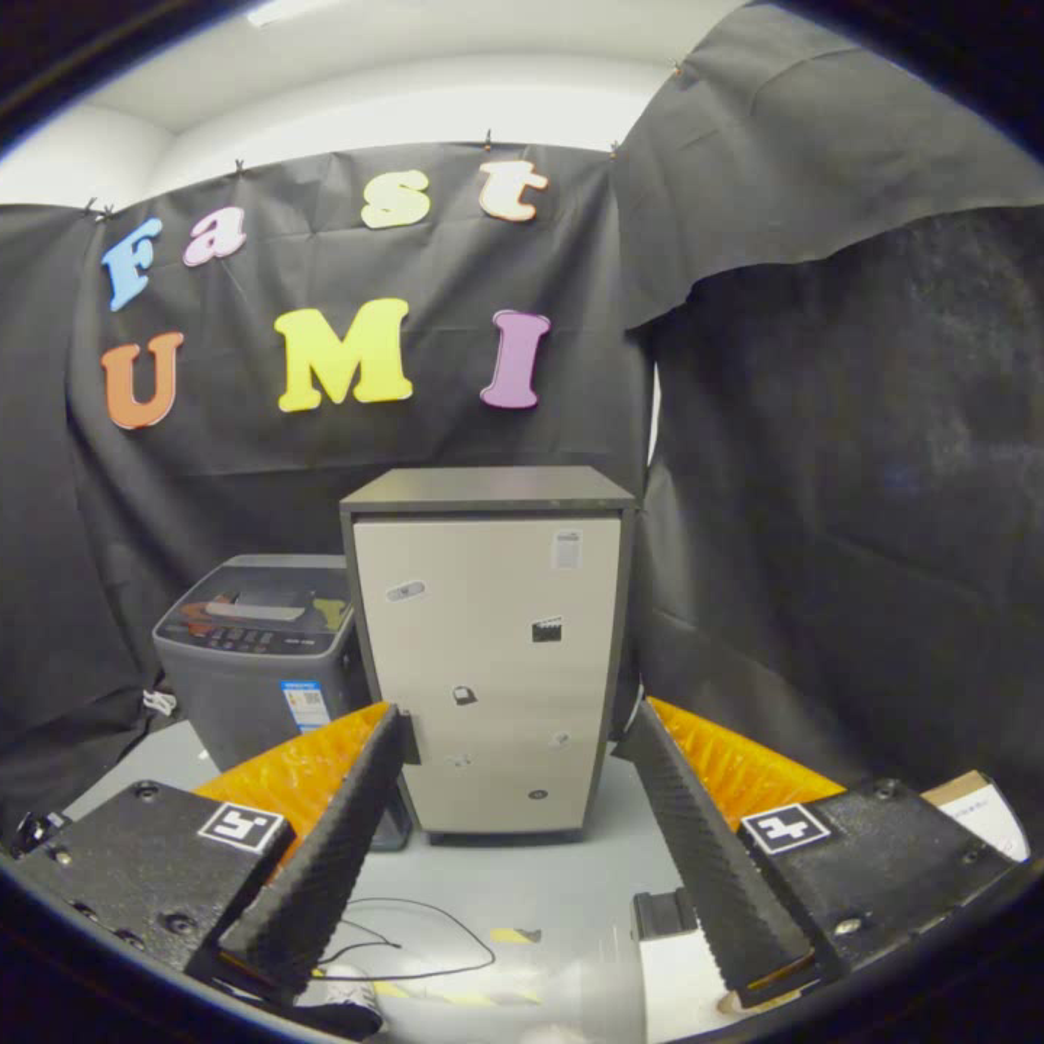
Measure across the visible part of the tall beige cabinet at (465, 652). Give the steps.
Actual span ~ 38.3 cm
Edge pixels: (361, 652), (624, 652)
Span in pixels = 624 - 361 = 263 px
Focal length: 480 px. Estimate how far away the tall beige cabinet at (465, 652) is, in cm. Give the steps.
Distance from the camera = focal length * actual span / span in pixels = 480 * 38.3 / 263 = 69.9 cm
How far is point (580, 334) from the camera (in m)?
1.143
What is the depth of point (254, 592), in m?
0.889
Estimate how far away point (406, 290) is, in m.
1.020
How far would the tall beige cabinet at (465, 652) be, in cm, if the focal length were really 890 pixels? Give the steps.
Distance from the camera = focal length * actual span / span in pixels = 890 * 38.3 / 263 = 129.6 cm
